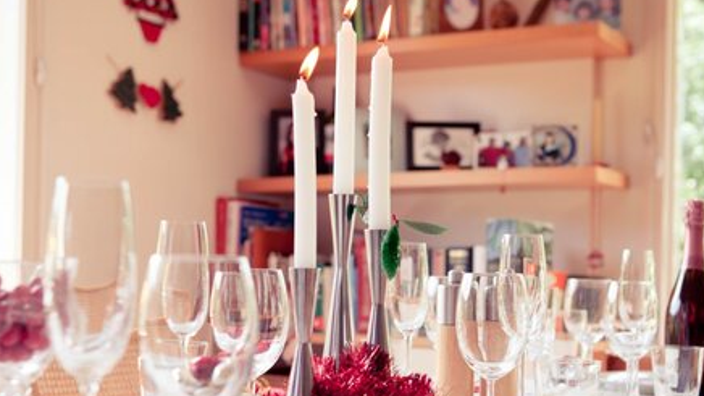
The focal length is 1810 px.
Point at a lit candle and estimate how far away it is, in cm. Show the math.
Location: (380, 134)
Edge pixels: (378, 228), (388, 7)
Size in the image = sqrt((388 - 378)**2 + (228 - 7)**2) = 221 px
Physical size ~ 22.1 cm
Distance from the camera = focal length * physical size / size in the image = 1810 * 22.1 / 221 = 181.0 cm
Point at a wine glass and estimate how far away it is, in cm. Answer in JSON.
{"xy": [201, 364], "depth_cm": 138.4}
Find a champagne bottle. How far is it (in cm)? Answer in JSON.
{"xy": [695, 301], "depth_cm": 245.1}
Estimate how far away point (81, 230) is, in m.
1.355
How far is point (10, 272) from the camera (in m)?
1.446
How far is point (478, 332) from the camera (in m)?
1.682
